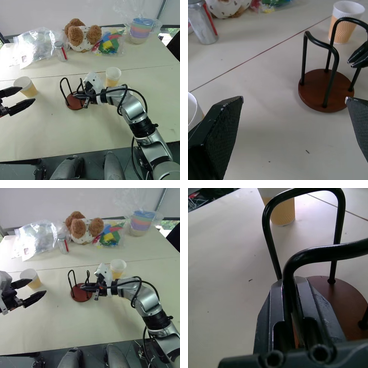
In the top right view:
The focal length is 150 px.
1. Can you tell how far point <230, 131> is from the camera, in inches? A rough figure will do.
Close to 3in.
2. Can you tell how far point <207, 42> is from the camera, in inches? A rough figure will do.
Close to 15in.
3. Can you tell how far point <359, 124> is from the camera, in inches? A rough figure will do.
Close to 3in.
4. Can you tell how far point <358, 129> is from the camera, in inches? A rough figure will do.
Close to 3in.
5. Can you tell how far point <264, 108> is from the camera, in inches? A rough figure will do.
Close to 10in.
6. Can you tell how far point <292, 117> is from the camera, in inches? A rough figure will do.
Close to 10in.
